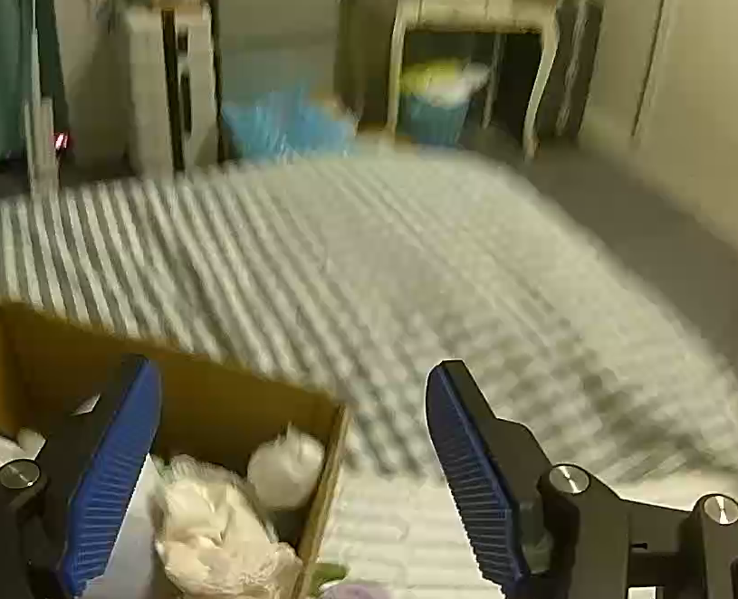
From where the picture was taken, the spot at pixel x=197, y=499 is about 0.25 m away.
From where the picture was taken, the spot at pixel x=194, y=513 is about 0.24 m away.
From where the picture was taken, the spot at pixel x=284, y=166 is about 0.62 m away.
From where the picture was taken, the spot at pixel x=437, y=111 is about 1.95 m away.
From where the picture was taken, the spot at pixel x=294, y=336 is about 0.44 m away.
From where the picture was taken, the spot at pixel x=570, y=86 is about 2.18 m away.
